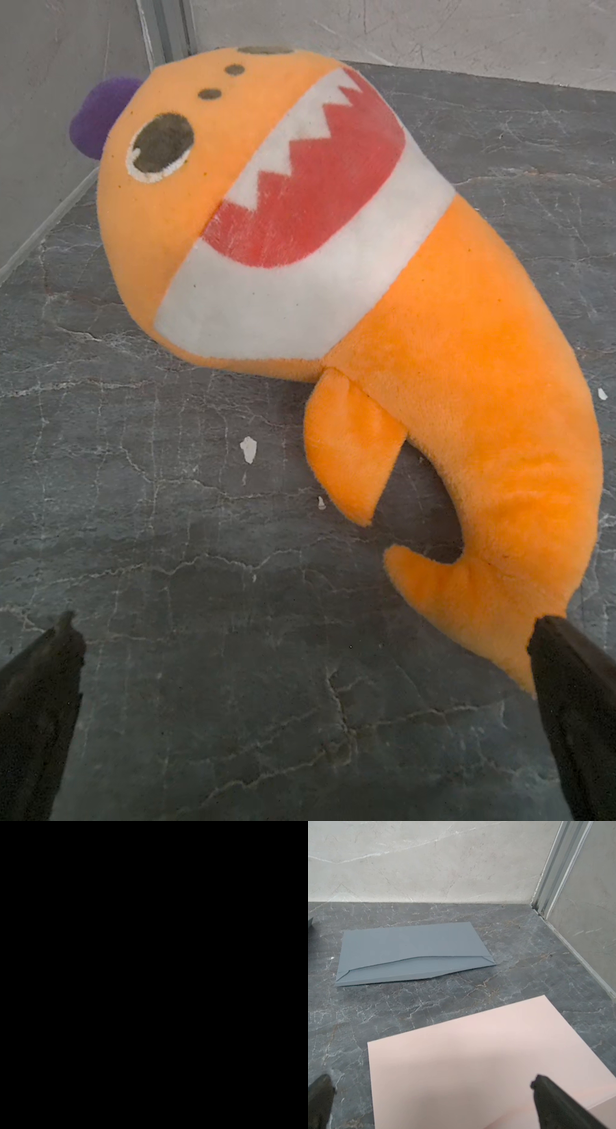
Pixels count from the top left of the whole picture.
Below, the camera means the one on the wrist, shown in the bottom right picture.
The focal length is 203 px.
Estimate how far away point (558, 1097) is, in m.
0.08
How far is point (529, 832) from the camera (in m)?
0.40
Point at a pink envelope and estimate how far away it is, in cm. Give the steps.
Location: (487, 1053)
Endpoints: (370, 1079), (609, 1070)
Span in pixels = √((609 - 370)² + (1079 - 1070)²) = 239 px
Actual span ≈ 22.6 cm
Distance = focal length × actual span / span in pixels = 203 × 22.6 / 239 = 19.2 cm
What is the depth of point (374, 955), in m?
0.29
